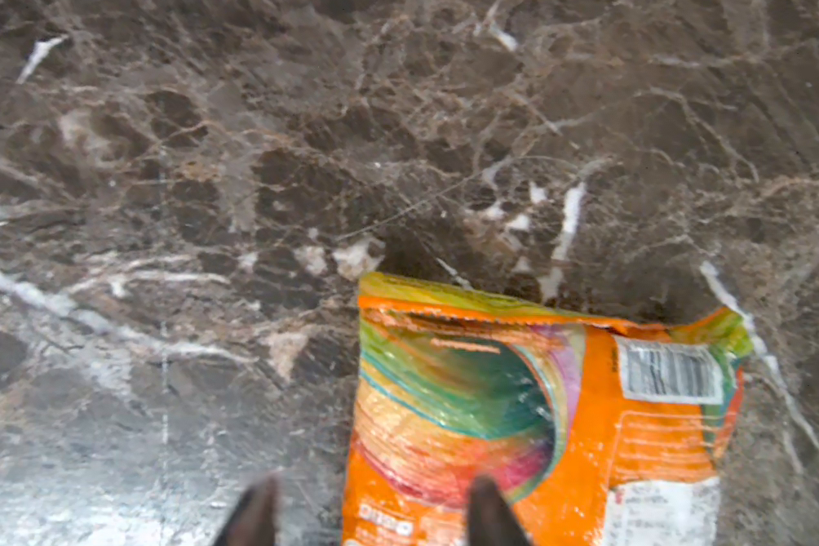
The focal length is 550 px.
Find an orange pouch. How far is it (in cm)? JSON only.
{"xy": [545, 459], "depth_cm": 14.8}
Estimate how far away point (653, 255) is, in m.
0.192
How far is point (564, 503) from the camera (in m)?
0.149
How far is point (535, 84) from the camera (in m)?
0.182
